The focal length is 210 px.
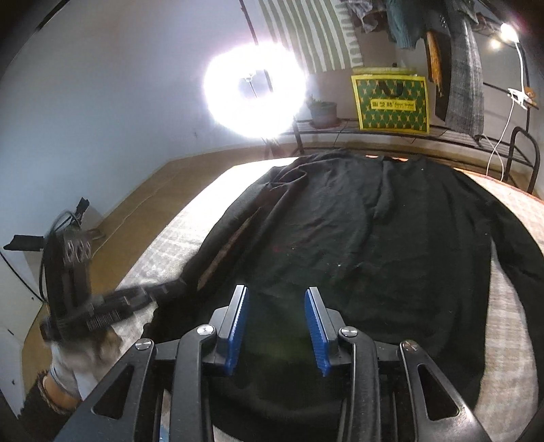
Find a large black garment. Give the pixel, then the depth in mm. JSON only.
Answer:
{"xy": [374, 231], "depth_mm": 277}

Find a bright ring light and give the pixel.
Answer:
(253, 95)

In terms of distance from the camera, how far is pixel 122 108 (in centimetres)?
171.8

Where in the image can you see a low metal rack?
(452,133)

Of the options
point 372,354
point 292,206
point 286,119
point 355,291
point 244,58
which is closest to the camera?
point 372,354

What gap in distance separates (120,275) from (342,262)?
4.518ft

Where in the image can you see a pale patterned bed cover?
(517, 326)

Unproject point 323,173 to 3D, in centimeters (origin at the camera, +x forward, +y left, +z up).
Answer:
(43.6, -11.2, 13.3)

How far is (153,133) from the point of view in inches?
86.27

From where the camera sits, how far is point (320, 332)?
0.261ft

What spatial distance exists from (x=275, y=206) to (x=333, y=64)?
33.61 inches

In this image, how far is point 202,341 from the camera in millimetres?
70

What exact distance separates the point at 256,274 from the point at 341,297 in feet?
0.390

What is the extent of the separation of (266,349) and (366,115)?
3.152ft

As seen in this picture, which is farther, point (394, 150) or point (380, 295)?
point (394, 150)

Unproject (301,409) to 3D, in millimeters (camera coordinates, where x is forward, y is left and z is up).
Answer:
(146, -28, -163)

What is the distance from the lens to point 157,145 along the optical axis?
90.65 inches

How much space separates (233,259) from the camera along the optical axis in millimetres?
312

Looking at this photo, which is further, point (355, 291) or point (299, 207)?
point (299, 207)

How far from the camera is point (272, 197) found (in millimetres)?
402

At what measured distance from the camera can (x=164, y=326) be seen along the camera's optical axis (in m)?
0.245
